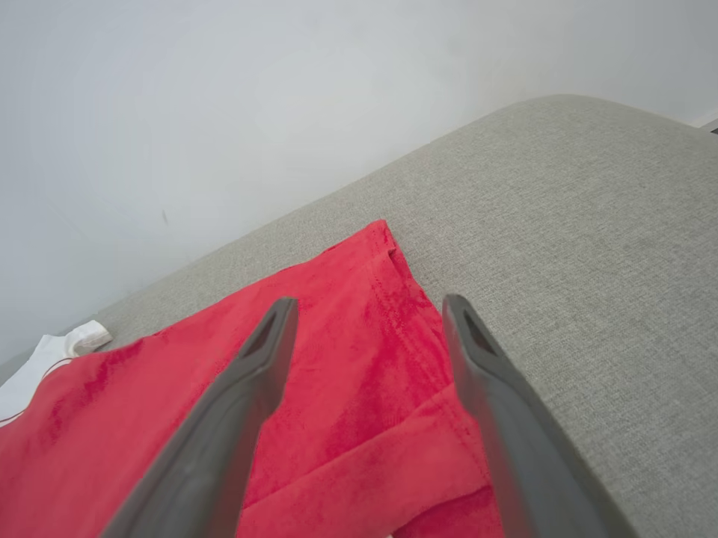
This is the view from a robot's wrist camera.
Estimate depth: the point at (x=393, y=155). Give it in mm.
535
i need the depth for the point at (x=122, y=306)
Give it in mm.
379
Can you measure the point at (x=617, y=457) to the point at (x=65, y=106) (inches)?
22.7
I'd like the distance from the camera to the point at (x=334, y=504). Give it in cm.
14.6
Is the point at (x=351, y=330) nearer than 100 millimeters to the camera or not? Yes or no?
no
